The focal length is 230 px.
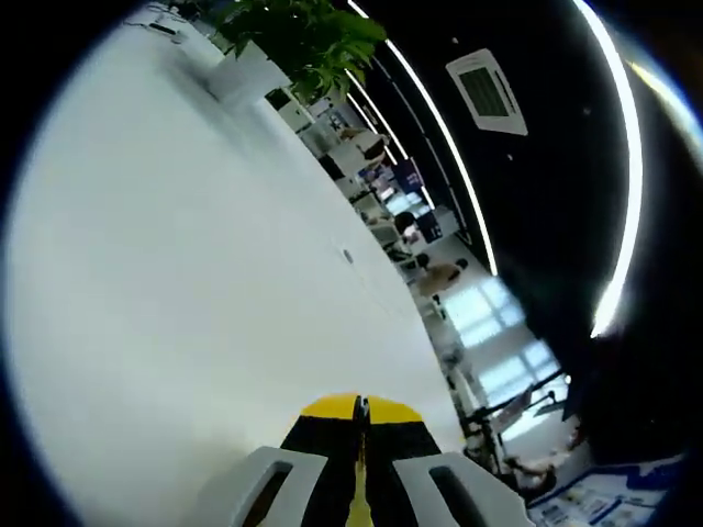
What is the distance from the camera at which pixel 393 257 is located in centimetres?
327.8

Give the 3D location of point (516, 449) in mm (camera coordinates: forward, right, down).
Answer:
(2649, 2692, 2830)

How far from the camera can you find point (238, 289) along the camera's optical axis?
171 mm

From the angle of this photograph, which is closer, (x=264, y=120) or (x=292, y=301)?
(x=292, y=301)

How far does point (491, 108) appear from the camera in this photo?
4.945 ft

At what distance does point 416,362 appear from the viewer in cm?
59.1

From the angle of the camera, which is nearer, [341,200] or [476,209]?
[341,200]

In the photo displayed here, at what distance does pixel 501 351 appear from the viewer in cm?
394.3

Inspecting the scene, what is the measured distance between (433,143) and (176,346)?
5.439 meters

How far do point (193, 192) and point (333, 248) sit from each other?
310 millimetres

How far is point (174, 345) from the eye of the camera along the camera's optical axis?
0.096 metres

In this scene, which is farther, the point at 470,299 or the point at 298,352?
the point at 470,299

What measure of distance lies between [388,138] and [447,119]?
5.332 feet

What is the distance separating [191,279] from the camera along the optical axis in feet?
0.422

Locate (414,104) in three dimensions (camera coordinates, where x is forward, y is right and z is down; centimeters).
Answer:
(350.3, 103.1, -368.5)

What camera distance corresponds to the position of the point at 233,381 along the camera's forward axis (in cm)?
12.3

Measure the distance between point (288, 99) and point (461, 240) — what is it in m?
5.380
